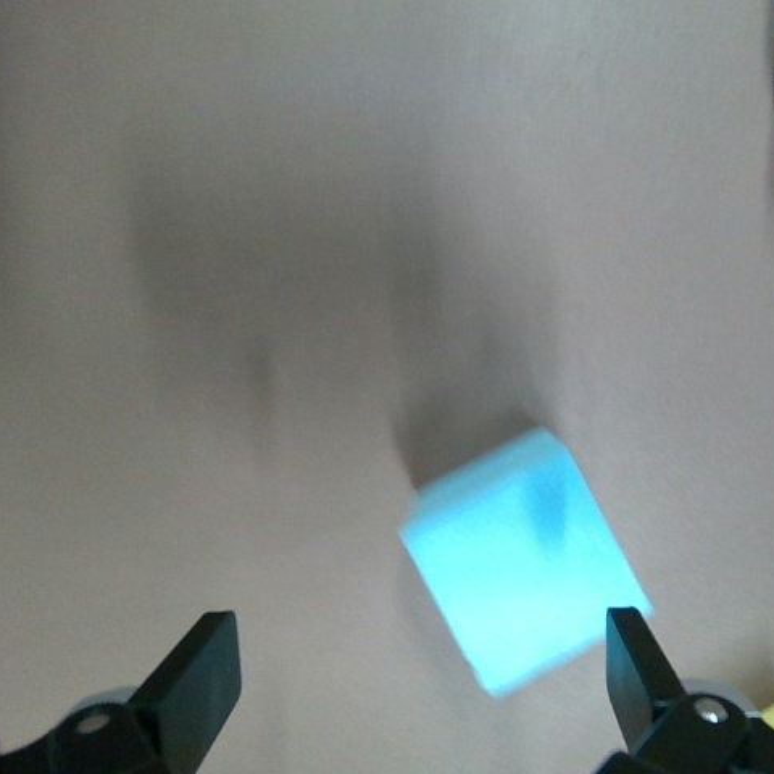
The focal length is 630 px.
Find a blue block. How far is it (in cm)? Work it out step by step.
Position in the image: (516, 555)
Edges: (437, 605), (603, 516)
Apparent size = √((603 - 437)² + (605 - 516)²) = 188 px
Physical size ≈ 5.7 cm
Depth = focal length × physical size / apparent size = 630 × 5.7 / 188 = 19.1 cm
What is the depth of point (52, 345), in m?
0.24
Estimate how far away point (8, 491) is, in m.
0.25
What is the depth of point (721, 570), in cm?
25.2
